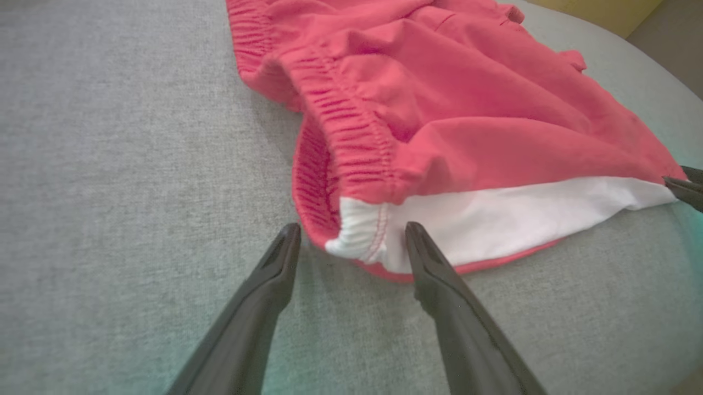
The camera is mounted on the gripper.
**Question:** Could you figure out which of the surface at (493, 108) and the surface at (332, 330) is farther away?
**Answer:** the surface at (493, 108)

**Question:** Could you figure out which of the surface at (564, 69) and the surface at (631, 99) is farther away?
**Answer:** the surface at (631, 99)

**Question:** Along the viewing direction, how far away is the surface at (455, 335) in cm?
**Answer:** about 6.6 cm

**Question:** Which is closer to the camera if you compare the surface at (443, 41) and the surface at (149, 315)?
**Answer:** the surface at (149, 315)

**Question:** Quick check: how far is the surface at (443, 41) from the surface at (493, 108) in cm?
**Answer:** about 4.4 cm

